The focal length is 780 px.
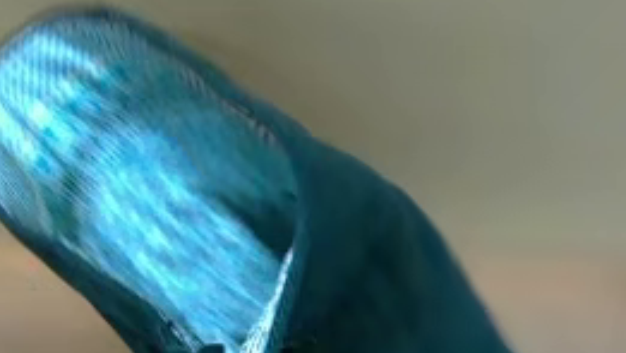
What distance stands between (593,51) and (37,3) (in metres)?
0.19

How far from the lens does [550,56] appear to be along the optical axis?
11.18 inches

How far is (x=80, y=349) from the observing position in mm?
354

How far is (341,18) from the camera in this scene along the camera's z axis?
0.25 m

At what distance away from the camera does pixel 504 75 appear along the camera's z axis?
0.29 meters

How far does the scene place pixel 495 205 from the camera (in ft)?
1.25

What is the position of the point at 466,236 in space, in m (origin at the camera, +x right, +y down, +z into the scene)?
(0.077, 0.029, 0.405)

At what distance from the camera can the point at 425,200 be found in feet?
1.20

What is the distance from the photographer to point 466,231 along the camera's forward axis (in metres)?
0.40

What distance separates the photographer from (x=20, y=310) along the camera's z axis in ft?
1.16

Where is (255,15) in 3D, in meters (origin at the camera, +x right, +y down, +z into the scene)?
(-0.019, -0.051, 0.244)

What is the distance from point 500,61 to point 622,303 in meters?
0.27

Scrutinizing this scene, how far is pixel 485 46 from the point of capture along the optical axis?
27.4cm

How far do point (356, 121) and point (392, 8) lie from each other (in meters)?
0.06

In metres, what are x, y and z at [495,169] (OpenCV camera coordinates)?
(0.079, -0.004, 0.351)
